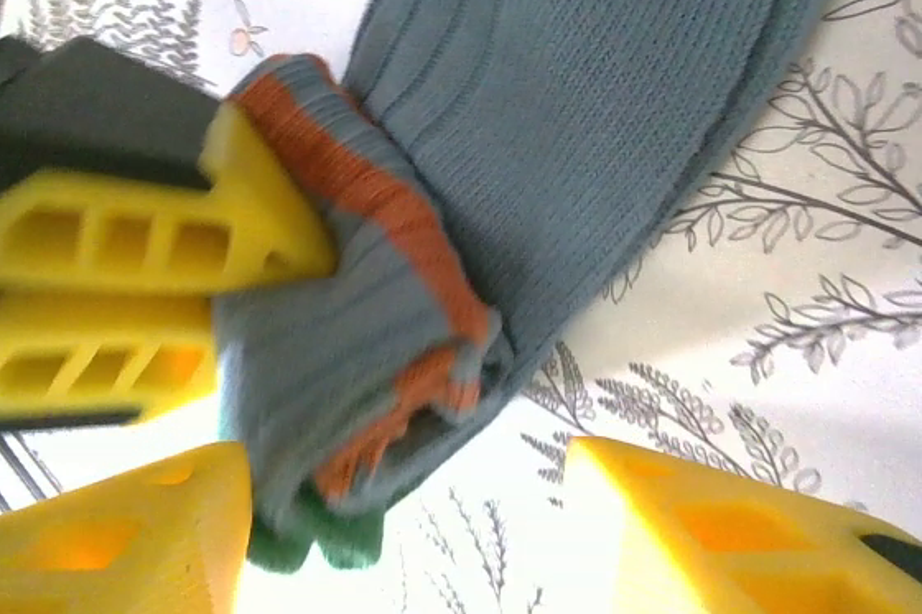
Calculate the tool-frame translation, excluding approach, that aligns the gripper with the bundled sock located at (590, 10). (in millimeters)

32 mm to the right, 59 mm up

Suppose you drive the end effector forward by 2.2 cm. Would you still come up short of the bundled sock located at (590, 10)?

yes

